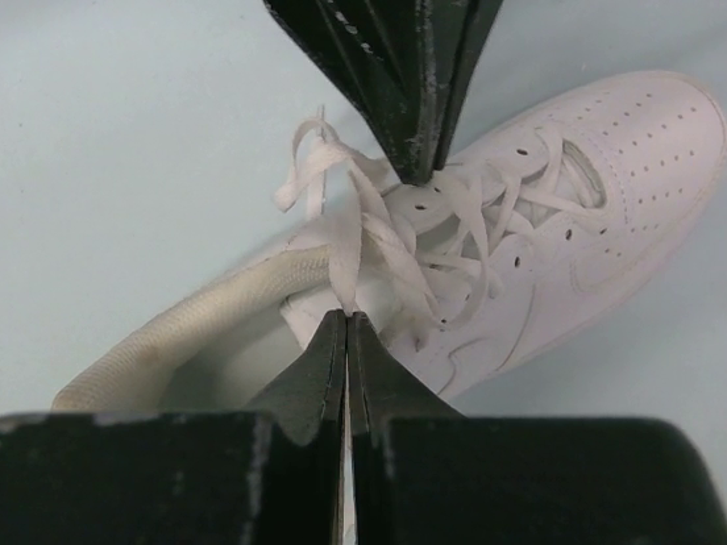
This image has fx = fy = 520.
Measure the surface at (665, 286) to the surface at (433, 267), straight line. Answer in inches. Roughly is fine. 6
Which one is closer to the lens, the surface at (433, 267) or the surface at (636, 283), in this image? surface at (433, 267)
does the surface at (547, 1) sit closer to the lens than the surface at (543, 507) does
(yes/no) no
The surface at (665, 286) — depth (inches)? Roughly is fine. 10
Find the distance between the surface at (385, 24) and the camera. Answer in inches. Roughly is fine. 5
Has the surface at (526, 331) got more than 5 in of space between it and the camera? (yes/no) yes
